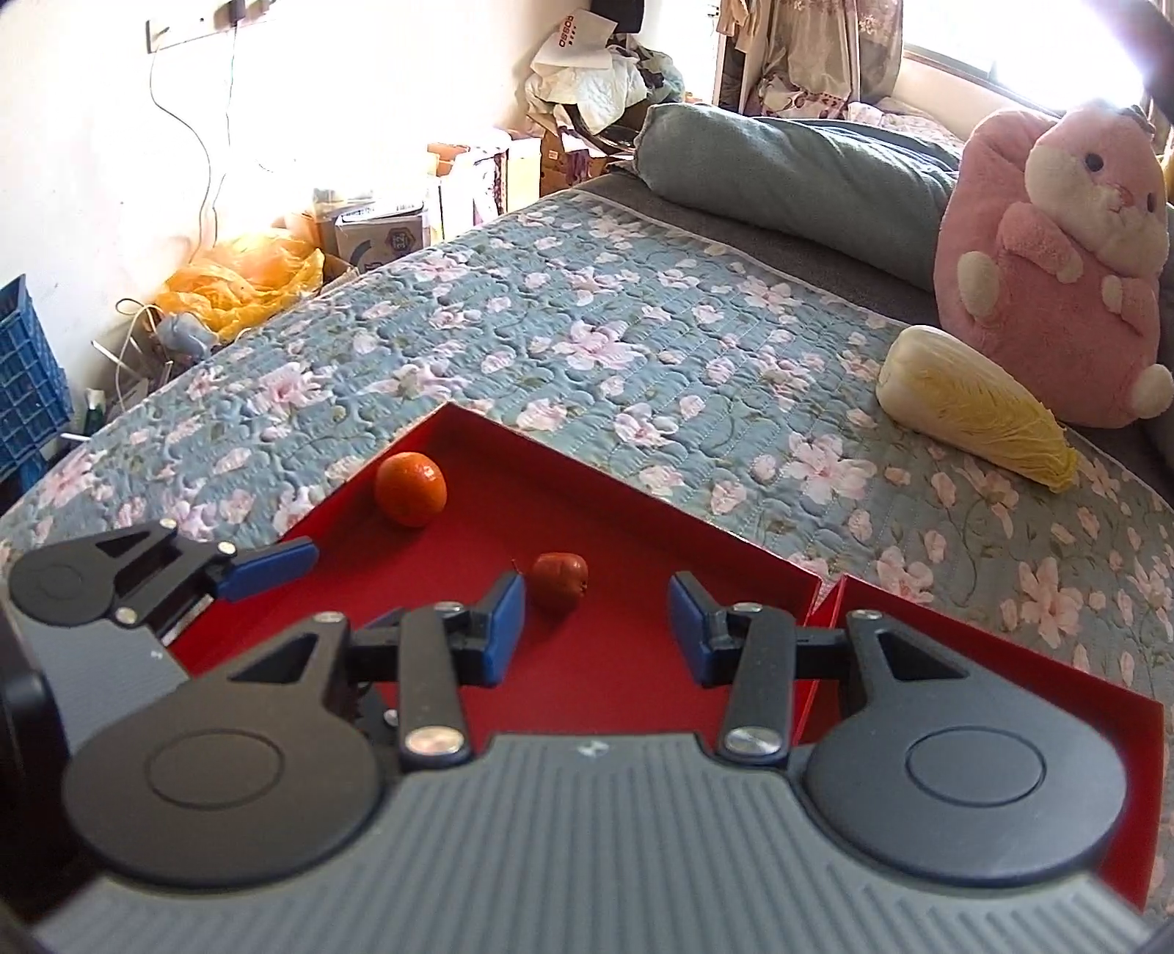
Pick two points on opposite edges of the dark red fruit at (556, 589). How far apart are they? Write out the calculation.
Real size ≈ 3.0 cm
Opposite edges: (556, 552), (556, 612)
Apparent size = 612 − 552 = 60 px
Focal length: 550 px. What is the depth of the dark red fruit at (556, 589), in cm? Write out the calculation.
Distance from the camera = focal length × real size / apparent size = 550 × 3.0 / 60 = 27.5 cm
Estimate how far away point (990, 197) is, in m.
0.420
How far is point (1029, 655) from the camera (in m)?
0.182
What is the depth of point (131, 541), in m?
0.147
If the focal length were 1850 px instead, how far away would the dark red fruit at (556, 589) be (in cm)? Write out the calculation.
Distance from the camera = focal length × real size / apparent size = 1850 × 3.0 / 60 = 92.5 cm
